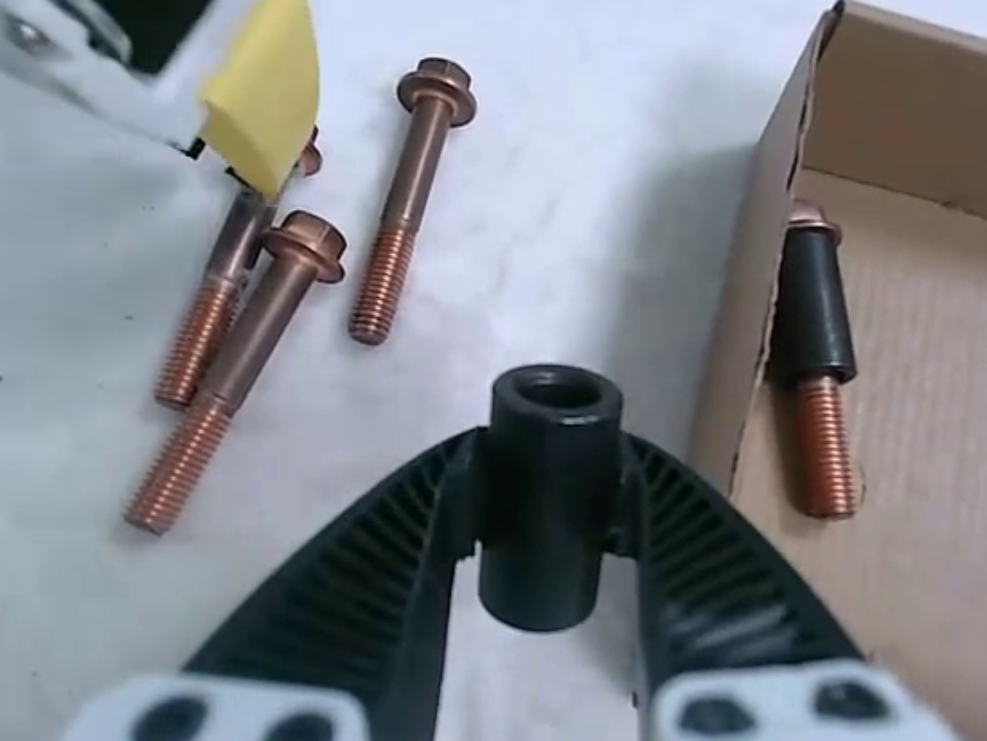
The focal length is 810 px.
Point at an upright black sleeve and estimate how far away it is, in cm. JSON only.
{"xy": [551, 490], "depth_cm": 11.8}
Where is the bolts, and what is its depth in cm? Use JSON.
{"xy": [403, 202], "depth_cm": 20.2}
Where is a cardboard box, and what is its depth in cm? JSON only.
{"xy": [946, 103], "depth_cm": 19.2}
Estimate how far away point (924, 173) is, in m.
0.213
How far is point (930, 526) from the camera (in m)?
0.191
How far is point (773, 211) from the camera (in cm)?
17.8
